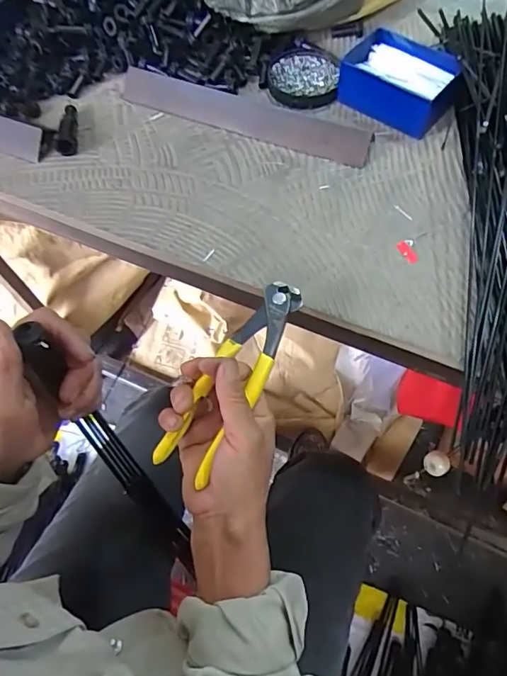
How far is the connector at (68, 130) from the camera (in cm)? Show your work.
Edge pixels: (66, 105), (66, 156)
Actual size ≈ 5.5 cm
Apparent size = 156 - 105 = 51 px
Focal length ≈ 480 px
Distance from the camera = focal length · actual size / apparent size = 480 · 5.5 / 51 = 51.8 cm
